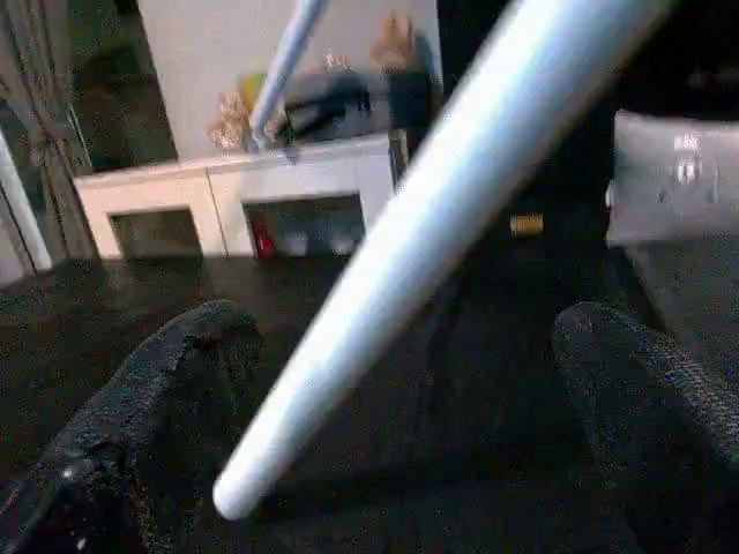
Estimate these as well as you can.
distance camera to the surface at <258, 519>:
28 cm.
